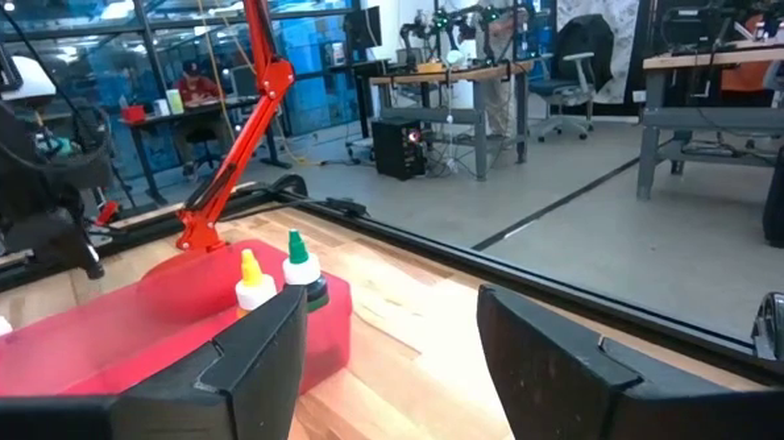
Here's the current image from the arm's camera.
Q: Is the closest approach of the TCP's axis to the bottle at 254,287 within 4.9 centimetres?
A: no
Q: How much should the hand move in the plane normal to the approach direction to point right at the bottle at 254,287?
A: left 8.4 centimetres, down 8.1 centimetres
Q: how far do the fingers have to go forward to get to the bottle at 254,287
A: about 17.1 centimetres
